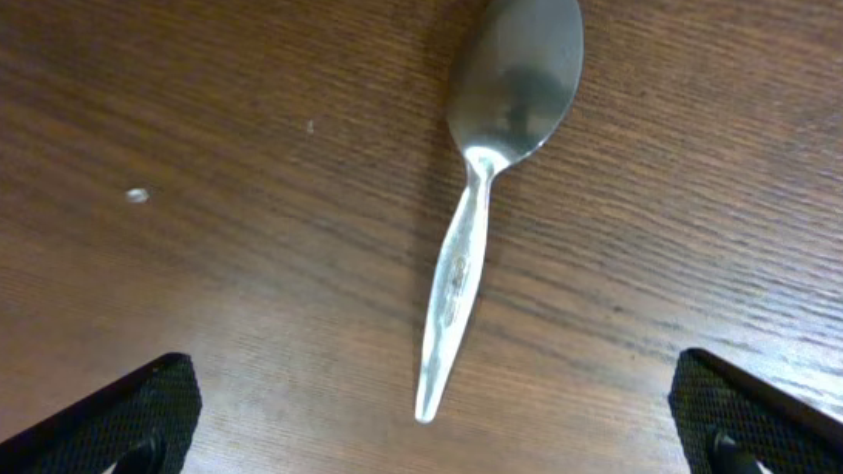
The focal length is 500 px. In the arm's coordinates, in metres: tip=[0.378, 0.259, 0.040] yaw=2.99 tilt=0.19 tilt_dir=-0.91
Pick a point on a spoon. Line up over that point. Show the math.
Spoon: at (517, 68)
Going straight down, the gripper lands at: (456, 281)
Error right in the image ~ 0.013 m
Error up in the image ~ 0.056 m
Image right, in the arm's axes = (cos(yaw), sin(yaw)) = (cos(2.99), sin(2.99)) = (-0.989, 0.151)
Image up, in the arm's axes = (-sin(yaw), cos(yaw)) = (-0.151, -0.989)
Move = error right * image right + error up * image up = 0.013 * (-0.989, 0.151) + 0.056 * (-0.151, -0.989) = (-0.021, -0.053) m
Goal = tip + move = (0.378, 0.259) + (-0.021, -0.053) = (0.357, 0.206) m
Length of the move = sqrt((-0.021)**2 + (-0.053)**2) = 0.057 m
Lined up already (within 0.02 m)? 0.057 >= 0.02, so no
